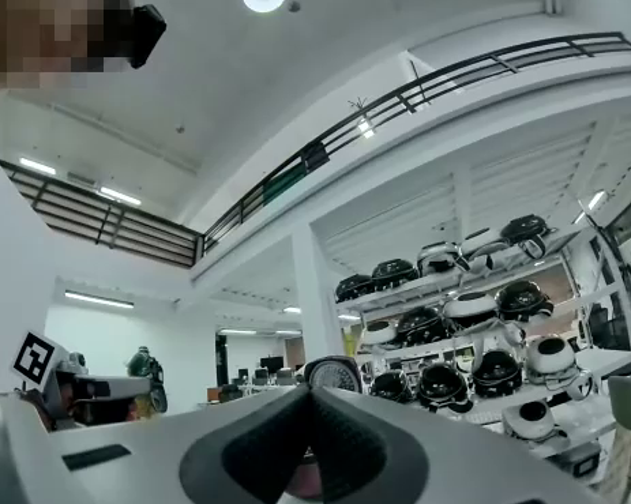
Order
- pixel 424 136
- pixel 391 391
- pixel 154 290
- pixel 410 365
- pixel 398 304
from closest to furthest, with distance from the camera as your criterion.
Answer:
pixel 391 391 → pixel 424 136 → pixel 398 304 → pixel 154 290 → pixel 410 365

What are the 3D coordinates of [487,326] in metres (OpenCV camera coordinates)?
(0.998, 0.389, 0.932)

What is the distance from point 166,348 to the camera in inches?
132.14

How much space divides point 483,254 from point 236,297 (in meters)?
3.950

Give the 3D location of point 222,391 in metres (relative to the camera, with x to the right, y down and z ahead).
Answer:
(-1.954, 2.846, 3.417)

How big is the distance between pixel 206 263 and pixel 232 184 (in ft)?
7.027

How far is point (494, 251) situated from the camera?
104.9 centimetres

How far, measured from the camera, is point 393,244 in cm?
308.5

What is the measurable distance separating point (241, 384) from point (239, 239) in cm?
560.3

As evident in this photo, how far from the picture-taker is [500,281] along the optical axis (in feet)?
4.678

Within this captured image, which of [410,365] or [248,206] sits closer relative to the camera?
[248,206]

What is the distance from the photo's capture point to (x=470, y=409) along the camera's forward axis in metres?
0.780

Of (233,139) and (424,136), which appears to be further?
(233,139)

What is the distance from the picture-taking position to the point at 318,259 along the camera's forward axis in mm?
1817

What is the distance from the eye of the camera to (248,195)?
3.237m

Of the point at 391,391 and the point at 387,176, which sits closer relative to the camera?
the point at 391,391

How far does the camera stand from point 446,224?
8.848ft

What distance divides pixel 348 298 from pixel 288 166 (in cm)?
223.1

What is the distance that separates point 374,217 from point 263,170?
269.0 cm

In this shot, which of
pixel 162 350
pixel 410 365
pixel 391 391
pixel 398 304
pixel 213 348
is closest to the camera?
pixel 391 391

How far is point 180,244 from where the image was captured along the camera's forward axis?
342.3 centimetres

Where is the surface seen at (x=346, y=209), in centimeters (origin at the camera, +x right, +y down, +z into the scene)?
(28.1, -39.0, 185.3)

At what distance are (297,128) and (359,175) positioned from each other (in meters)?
2.397
